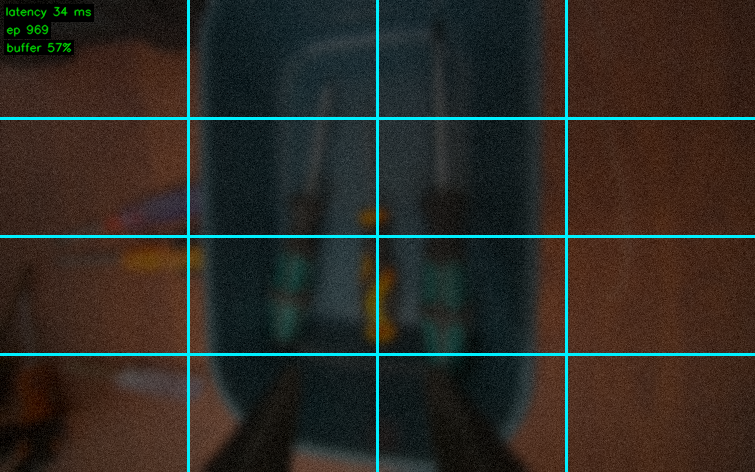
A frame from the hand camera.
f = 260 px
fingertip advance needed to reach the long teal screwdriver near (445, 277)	6.6 cm
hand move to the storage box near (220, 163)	Left by 8.5 cm, up by 5.4 cm, forward by 8.8 cm
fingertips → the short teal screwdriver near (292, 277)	9.6 cm
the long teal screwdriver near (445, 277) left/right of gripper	Right
